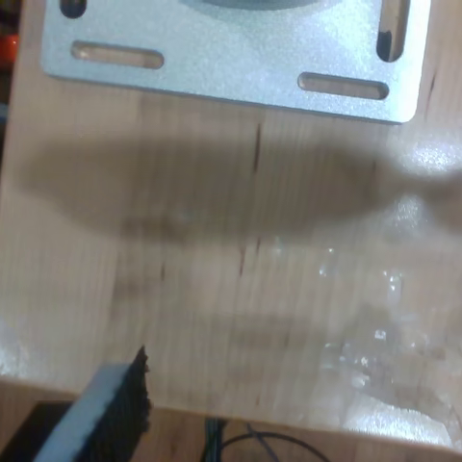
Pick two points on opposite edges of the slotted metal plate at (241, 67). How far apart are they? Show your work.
Physical size ≈ 12.9 cm
Edges: (41, 62), (422, 62)
Apparent size = 422 - 41 = 381 px
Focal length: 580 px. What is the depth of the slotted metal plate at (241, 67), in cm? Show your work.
Distance from the camera = focal length * physical size / apparent size = 580 * 12.9 / 381 = 19.6 cm
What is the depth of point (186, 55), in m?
0.200
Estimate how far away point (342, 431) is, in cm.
22.2
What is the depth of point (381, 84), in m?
0.203
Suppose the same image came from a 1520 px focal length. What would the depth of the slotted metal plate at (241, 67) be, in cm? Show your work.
Distance from the camera = focal length * physical size / apparent size = 1520 * 12.9 / 381 = 51.5 cm
